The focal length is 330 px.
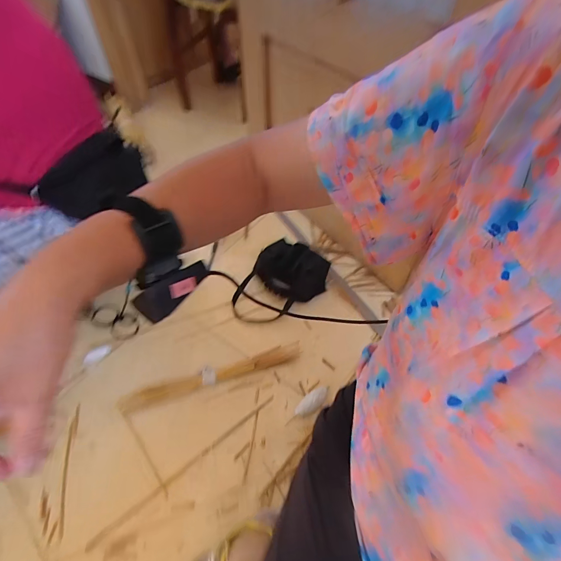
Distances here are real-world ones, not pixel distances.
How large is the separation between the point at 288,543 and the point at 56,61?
0.736 meters

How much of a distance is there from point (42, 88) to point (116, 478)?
0.714 m

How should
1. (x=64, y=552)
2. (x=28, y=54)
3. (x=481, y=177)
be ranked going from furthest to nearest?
1. (x=64, y=552)
2. (x=28, y=54)
3. (x=481, y=177)

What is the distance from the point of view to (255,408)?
29.28 inches

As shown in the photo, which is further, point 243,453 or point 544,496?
point 243,453

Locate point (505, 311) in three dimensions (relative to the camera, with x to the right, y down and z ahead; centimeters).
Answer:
(13.3, 1.8, 19.7)

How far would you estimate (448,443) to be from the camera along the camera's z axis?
0.229 meters

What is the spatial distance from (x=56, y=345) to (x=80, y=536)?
0.621 meters

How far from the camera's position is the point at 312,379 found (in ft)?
2.568

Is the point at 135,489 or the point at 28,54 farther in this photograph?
the point at 135,489

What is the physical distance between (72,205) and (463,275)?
2.235 ft

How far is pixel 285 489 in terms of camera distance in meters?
0.642

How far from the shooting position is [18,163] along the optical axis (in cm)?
58.1

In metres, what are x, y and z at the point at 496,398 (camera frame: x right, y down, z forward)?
(0.130, 0.071, 0.201)

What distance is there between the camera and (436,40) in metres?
0.212

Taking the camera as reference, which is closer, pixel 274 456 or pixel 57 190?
pixel 57 190

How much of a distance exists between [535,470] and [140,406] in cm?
72.4

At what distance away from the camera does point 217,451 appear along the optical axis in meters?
0.687

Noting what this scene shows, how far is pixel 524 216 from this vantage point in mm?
188

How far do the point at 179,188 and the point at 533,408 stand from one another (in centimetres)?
28.3

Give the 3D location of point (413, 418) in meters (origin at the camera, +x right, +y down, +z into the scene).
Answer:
(0.098, 0.102, 0.246)

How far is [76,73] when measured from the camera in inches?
21.98

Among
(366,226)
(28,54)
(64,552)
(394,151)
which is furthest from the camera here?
(64,552)
